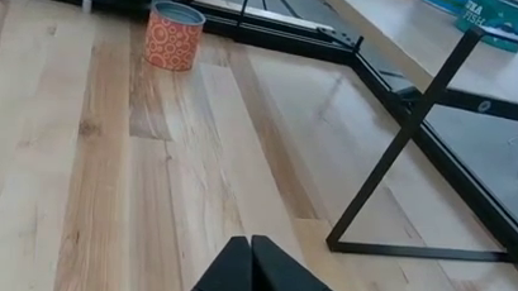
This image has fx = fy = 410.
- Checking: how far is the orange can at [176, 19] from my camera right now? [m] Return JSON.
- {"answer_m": 0.482}
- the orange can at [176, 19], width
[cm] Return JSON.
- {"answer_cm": 6.0}
